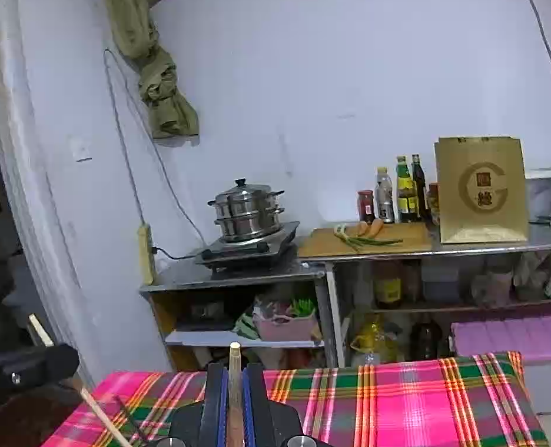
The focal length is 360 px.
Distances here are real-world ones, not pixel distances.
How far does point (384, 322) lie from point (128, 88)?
1499 mm

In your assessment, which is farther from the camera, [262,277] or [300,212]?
[300,212]

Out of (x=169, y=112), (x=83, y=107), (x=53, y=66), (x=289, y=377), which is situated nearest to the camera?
(x=289, y=377)

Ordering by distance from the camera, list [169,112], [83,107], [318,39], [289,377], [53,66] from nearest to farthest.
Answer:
[289,377] < [53,66] < [83,107] < [318,39] < [169,112]

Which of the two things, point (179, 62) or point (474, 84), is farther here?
point (179, 62)

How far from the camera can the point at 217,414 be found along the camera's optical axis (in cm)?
8.2

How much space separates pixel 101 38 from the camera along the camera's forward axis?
4.165 feet

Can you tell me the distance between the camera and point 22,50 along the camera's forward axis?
93.6cm

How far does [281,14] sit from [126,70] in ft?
2.366

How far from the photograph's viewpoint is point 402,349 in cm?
146.0

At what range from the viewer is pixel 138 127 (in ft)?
4.745

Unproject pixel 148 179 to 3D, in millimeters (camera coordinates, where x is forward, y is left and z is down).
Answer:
(1462, 530, -197)

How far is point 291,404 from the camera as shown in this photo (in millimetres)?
507

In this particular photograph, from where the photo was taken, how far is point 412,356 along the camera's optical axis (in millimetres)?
1452

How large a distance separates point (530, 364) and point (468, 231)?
0.526 meters

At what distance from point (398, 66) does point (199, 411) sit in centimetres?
153.1

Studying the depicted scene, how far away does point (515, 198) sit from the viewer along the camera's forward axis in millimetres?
911

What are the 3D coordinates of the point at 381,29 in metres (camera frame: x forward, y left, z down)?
(1.314, -0.454, -0.822)

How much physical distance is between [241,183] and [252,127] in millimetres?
346

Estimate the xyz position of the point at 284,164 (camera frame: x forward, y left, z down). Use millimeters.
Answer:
(1573, -42, -259)

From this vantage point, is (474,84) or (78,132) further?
(474,84)

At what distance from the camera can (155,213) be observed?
4.853ft

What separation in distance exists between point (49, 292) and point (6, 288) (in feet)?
6.350
